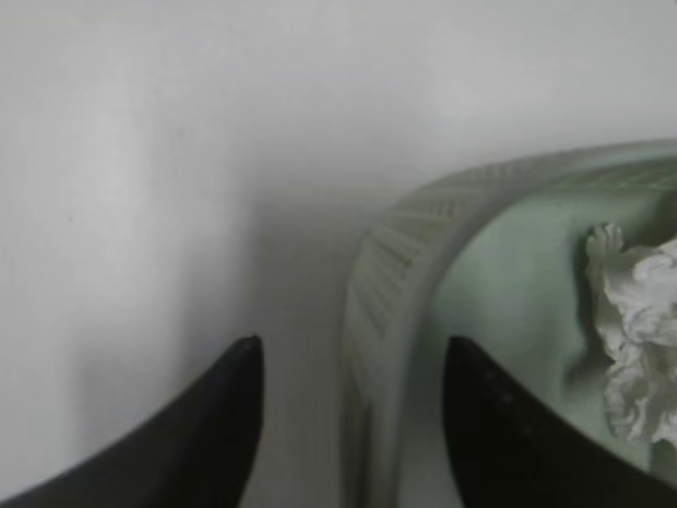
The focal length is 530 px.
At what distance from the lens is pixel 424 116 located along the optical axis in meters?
0.167

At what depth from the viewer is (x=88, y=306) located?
16.0cm

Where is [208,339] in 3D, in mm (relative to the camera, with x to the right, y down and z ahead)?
(-40, 26, 166)

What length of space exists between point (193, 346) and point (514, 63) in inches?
5.28

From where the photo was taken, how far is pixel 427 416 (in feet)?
0.553

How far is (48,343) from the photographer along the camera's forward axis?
6.29 inches

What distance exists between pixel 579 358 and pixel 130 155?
15.1cm

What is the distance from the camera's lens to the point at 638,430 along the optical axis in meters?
0.160

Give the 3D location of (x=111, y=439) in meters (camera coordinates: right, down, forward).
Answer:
(-0.069, 0.056, 0.167)

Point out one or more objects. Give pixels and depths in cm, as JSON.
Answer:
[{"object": "paper", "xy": [646, 330], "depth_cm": 16.0}]

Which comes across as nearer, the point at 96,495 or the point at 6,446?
the point at 96,495

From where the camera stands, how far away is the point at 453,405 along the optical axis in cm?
11.3

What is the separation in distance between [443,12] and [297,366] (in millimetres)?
119

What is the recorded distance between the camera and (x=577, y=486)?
0.221ft

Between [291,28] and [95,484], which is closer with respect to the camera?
[95,484]

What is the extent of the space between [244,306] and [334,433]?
0.051 metres

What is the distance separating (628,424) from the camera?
163 mm
